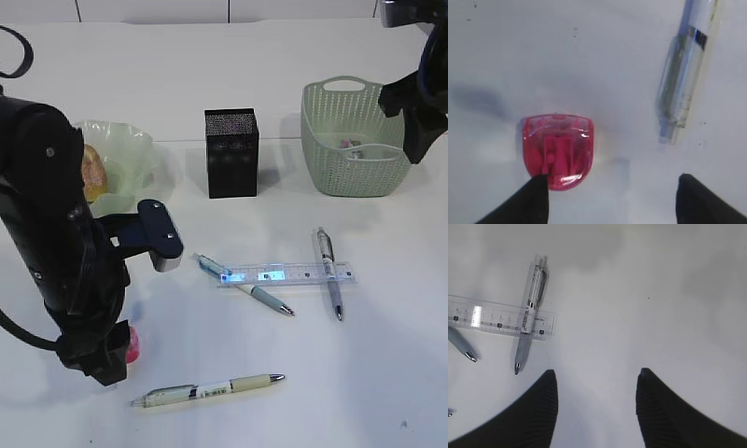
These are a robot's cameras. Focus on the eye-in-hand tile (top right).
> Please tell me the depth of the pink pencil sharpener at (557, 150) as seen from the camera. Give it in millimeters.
About 141 millimeters.
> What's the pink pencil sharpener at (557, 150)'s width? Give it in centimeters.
It measures about 3.7 centimeters.
